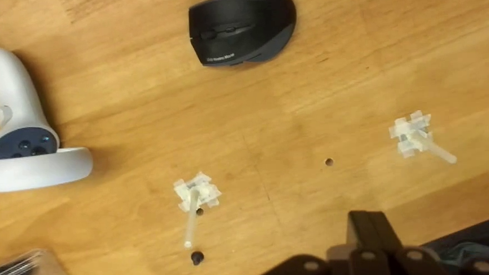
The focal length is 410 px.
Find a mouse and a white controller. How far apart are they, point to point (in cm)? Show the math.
Mouse: pixel (243, 22), depth ≈ 37.0 cm
White controller: pixel (23, 161), depth ≈ 34.3 cm
Gap in the image plane ≈ 22.2 cm
Depth gap = 37.0 - 34.3 = 2.7 cm
Straight-line distance = sqrt(gap in the image plane^2 + depth gap^2) = sqrt(22.2^2 + 2.7^2) = 22.4 cm
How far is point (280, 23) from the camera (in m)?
0.386
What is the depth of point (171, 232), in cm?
47.8
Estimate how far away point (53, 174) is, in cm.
35.9
